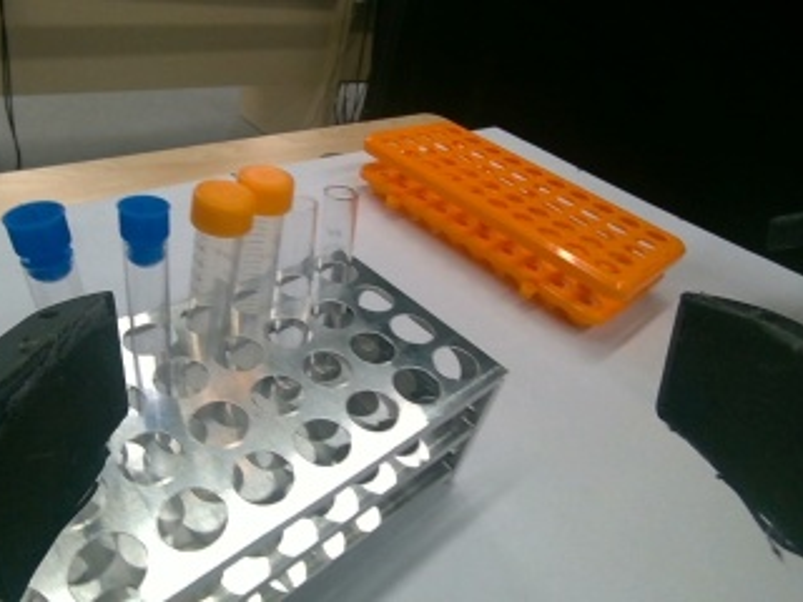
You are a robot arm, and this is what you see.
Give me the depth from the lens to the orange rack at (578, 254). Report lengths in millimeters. 364 mm
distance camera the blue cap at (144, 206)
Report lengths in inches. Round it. 7 in
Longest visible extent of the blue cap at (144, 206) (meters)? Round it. 0.02 m
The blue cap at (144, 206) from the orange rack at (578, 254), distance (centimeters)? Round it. 30 cm
